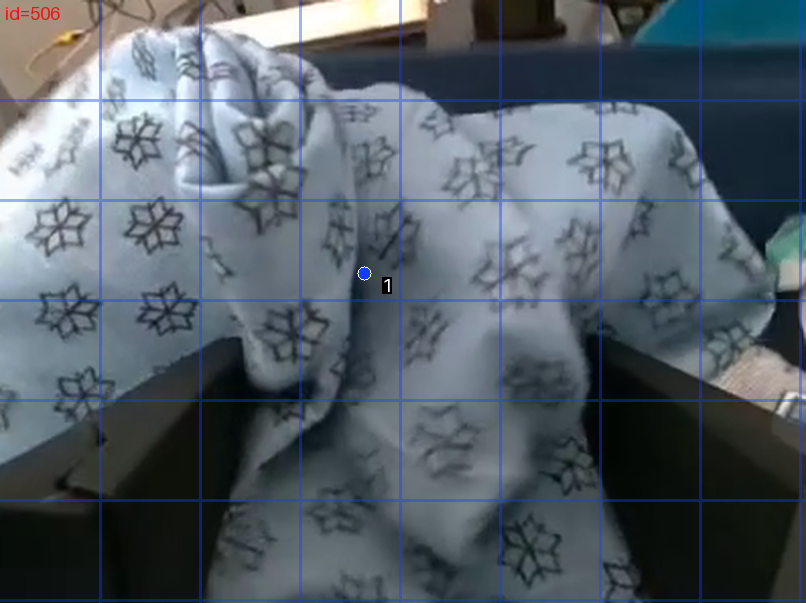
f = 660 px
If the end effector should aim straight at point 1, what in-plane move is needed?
The alignment correction needed for point 1 in the gripper frame is 0.01 m to the left and 0.02 m up.
